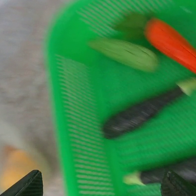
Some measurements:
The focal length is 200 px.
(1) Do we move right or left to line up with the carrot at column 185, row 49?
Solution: right
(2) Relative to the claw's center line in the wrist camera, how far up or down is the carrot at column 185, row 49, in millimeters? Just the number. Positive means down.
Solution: -30
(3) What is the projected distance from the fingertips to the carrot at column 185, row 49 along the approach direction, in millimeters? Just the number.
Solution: 211
